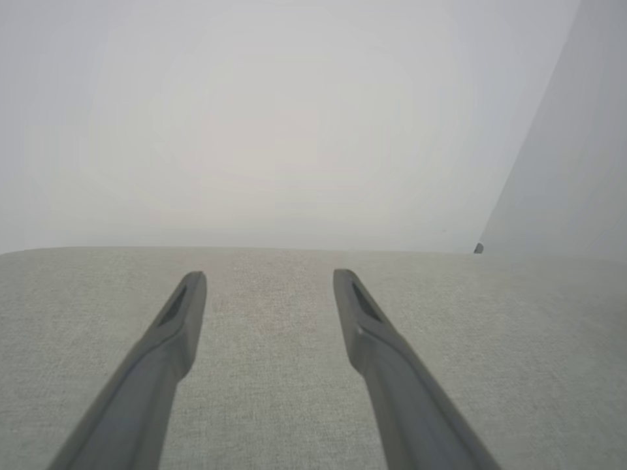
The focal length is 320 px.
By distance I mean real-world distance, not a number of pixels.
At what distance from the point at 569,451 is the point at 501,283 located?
180mm

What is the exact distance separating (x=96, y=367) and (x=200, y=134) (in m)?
0.408

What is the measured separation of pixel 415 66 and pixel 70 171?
621 mm

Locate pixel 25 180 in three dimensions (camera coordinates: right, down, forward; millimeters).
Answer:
(-492, -93, 481)

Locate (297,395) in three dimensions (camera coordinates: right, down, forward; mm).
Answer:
(-12, 117, 235)

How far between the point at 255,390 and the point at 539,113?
736 millimetres

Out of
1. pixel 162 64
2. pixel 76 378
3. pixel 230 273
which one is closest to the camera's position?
pixel 76 378

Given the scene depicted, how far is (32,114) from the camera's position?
0.438 metres

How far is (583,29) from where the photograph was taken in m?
0.575

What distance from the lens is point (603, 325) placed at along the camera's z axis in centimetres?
33.8

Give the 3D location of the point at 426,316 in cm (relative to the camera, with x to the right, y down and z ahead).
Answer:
(10.5, 7.7, 31.9)

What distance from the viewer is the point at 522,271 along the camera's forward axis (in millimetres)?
408

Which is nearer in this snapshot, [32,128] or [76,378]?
[76,378]

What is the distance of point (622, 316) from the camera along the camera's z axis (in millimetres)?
354

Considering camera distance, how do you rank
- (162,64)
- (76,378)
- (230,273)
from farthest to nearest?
(162,64) → (230,273) → (76,378)

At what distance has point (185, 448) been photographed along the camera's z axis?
194 mm

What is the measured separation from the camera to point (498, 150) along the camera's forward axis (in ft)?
2.284

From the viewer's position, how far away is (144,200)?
55.6 centimetres

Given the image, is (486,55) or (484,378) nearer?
(484,378)

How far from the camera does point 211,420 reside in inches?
8.31

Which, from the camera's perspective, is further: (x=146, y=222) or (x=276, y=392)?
(x=146, y=222)

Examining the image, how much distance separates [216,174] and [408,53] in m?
0.391

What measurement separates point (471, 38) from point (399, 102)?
151 mm
